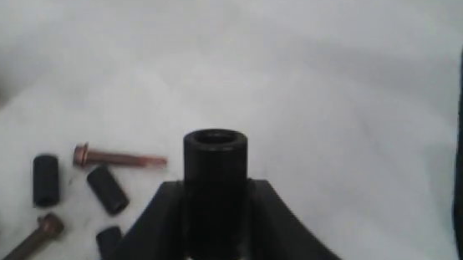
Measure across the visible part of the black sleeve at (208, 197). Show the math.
Actual span ≈ 1.6 cm
Edge pixels: (185, 197), (246, 197)
Apparent span = 246 − 185 = 61 px
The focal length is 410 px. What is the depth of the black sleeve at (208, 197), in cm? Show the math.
Distance from the camera = focal length × actual span / apparent span = 410 × 1.6 / 61 = 10.8 cm
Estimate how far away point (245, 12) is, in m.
0.60
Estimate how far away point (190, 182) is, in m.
0.11
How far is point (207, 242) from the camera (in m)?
0.11
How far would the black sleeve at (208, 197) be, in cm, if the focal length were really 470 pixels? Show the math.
Distance from the camera = focal length × actual span / apparent span = 470 × 1.6 / 61 = 12.3 cm
